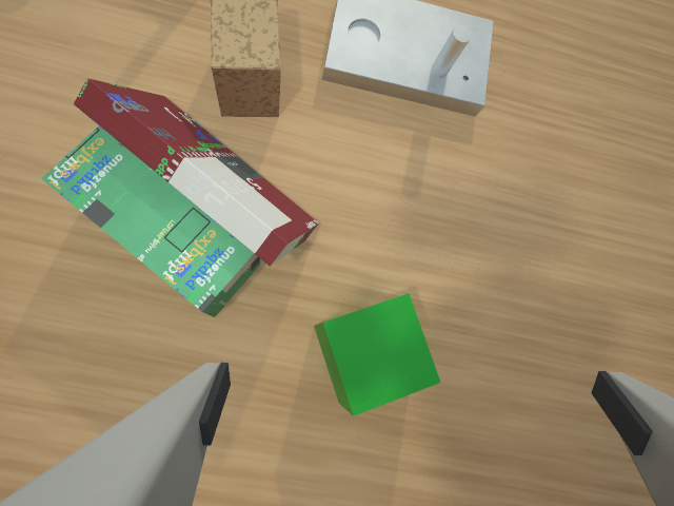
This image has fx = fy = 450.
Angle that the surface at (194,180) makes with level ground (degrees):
30
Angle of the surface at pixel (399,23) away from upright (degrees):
90
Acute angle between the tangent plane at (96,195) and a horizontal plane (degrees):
0
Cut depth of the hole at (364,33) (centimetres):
0.3
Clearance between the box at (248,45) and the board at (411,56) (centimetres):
3.5
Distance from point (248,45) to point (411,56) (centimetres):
13.7
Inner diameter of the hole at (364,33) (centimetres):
2.6
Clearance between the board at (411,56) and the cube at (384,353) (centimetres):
16.6
